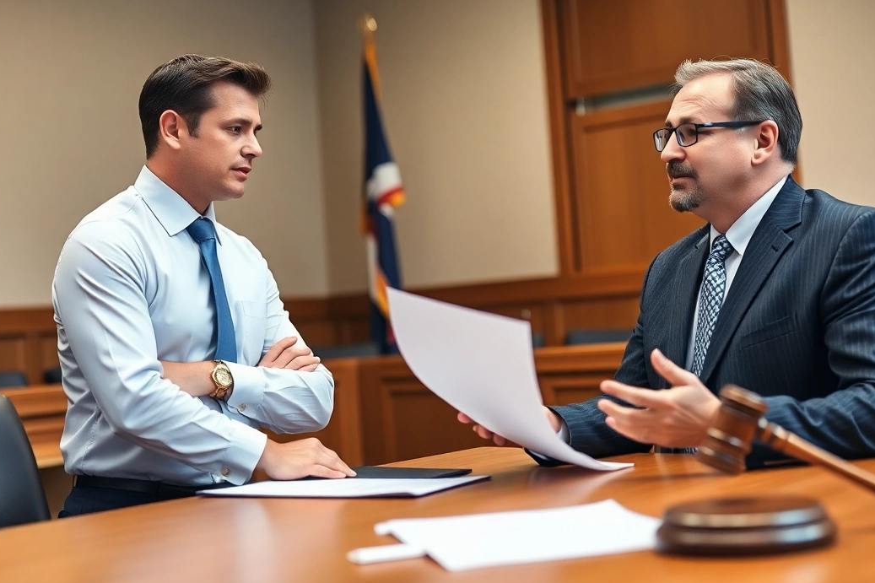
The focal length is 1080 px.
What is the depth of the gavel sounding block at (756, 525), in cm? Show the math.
Endpoints: (657, 531), (835, 525)
Actual size ≈ 16.8 cm
Size in pixels = √((835 − 657)² + (531 − 525)²) = 178 px
Depth = focal length × actual size ÷ size in pixels = 1080 × 16.8 ÷ 178 = 101.9 cm
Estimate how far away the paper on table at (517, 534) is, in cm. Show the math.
Endpoints: (405, 545), (660, 522)
Actual size ≈ 27.7 cm
Size in pixels = √((660 − 405)² + (545 − 522)²) = 256 px
Depth = focal length × actual size ÷ size in pixels = 1080 × 27.7 ÷ 256 = 116.9 cm
